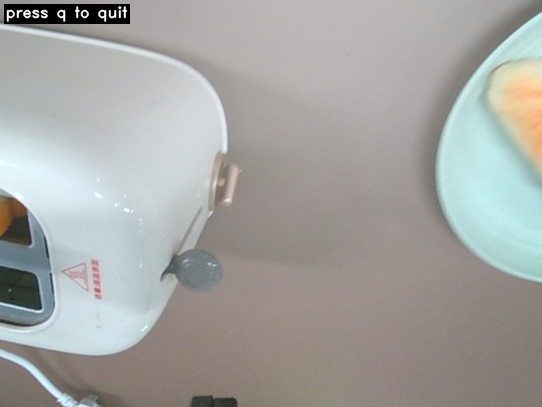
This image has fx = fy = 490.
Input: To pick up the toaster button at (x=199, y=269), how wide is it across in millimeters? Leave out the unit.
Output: 26
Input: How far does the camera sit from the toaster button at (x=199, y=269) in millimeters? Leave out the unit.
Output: 242
